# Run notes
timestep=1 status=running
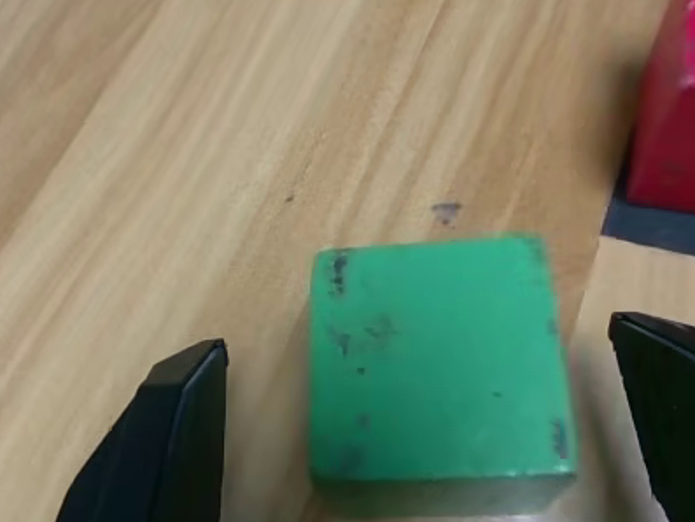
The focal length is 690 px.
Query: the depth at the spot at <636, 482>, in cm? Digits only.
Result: 13.3
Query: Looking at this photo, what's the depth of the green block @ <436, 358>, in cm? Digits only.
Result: 11.4
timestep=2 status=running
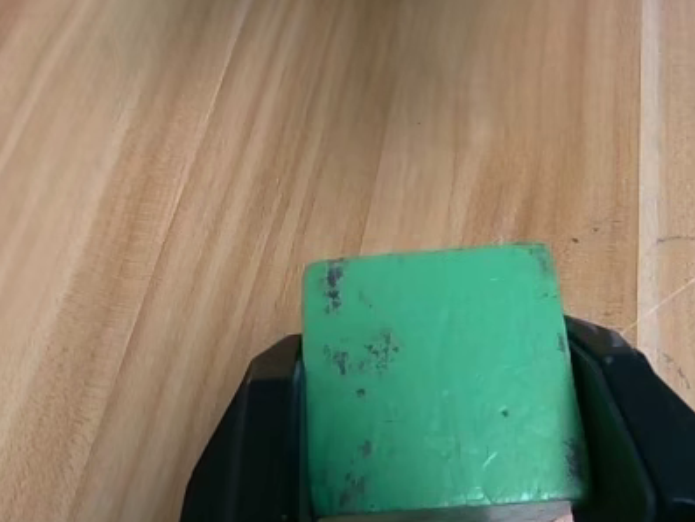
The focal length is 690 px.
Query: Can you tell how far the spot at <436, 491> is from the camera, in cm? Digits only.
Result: 10.4
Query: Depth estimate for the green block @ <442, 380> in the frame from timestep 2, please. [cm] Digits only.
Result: 11.2
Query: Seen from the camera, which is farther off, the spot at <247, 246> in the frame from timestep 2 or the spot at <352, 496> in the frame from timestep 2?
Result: spot at <247, 246> in the frame from timestep 2
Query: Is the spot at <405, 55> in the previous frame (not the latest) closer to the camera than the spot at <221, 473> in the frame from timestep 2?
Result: No.
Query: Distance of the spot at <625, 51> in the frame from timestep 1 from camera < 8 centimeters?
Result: No.
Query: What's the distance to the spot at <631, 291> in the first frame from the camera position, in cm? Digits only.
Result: 15.1
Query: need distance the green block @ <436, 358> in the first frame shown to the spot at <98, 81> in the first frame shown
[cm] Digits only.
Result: 13.2
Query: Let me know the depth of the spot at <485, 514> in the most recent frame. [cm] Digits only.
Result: 11.0
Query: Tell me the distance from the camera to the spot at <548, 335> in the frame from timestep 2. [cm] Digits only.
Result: 11.3
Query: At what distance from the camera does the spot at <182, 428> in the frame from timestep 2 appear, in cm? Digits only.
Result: 17.7
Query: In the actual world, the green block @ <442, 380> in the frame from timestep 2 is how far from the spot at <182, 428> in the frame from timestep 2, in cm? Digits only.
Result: 9.0
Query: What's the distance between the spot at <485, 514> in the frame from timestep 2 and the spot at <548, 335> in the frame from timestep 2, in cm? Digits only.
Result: 3.1
